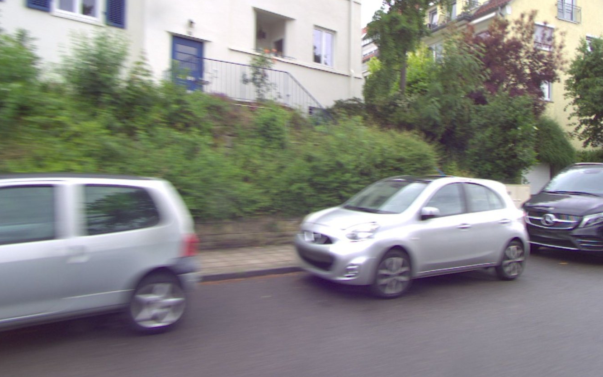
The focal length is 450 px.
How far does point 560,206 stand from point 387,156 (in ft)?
11.9

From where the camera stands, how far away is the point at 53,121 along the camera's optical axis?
7.97m

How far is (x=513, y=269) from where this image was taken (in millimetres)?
7109

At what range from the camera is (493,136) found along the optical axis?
44.6ft

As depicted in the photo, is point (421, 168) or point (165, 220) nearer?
point (165, 220)

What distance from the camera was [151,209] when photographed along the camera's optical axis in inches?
168

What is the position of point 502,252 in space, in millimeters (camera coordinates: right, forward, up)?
(3081, 6946, -930)

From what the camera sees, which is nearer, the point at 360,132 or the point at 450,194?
the point at 450,194

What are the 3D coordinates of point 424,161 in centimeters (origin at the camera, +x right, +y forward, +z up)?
(308, 1126, 65)

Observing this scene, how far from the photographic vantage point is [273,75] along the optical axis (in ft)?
50.8

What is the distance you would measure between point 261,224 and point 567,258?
573 centimetres

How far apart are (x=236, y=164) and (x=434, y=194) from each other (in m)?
3.67

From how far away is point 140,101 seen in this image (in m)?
9.23

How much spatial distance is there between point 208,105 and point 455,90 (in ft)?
26.5

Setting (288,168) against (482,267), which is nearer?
(482,267)

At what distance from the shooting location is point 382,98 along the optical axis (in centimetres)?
1575

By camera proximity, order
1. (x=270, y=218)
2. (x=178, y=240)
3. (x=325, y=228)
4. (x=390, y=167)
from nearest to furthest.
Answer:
(x=178, y=240) < (x=325, y=228) < (x=270, y=218) < (x=390, y=167)

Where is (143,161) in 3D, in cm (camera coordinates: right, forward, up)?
(-272, 757, 45)

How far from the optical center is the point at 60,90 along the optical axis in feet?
29.7

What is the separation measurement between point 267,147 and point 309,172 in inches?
44.4

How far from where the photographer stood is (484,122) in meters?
14.0

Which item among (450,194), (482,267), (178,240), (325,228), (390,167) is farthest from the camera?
(390,167)

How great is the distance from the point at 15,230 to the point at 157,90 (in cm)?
691
